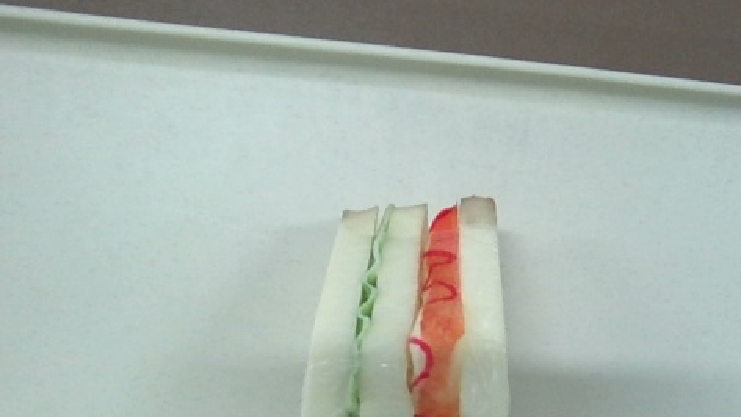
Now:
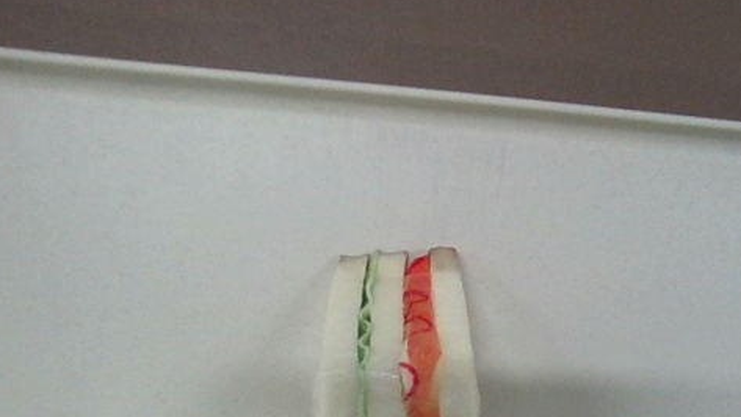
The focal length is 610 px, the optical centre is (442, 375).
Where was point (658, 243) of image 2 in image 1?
[693, 225]
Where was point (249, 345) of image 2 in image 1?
[249, 334]
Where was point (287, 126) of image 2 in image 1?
[290, 93]
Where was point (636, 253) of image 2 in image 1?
[669, 235]
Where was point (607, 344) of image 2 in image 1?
[636, 334]
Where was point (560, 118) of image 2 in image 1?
[588, 86]
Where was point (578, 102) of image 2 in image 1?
[609, 69]
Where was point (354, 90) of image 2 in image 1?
[364, 53]
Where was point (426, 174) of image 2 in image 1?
[442, 148]
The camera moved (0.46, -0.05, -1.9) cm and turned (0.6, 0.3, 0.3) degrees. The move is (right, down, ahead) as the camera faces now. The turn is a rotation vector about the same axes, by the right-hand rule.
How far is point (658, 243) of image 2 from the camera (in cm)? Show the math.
Match in image 1: (693, 225)
Lens distortion: small
Corrected for the turn = (693, 225) rotated by (-0.6, -0.3, -0.3) degrees = (688, 231)
Parallax in x = 688 - 658 = 30 px
Pixels from centre = 688 - 442 = 246 px
Depth = (focal length * move right - pixels from centre * move ahead) / parallax = (610 * 0.46 - 246 * (-1.9)) / 30 = (280.6 - (-467.4)) / 30 = 748 / 30 = 24.9 cm
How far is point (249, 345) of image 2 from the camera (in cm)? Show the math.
Match in image 1: (249, 334)
Lens distortion: small
Corrected for the turn = (249, 334) rotated by (-0.6, -0.3, -0.3) degrees = (245, 341)
Parallax in x = 245 - 249 = -4 px, too small to triangulate
Estimated depth ~ 23.9 cm
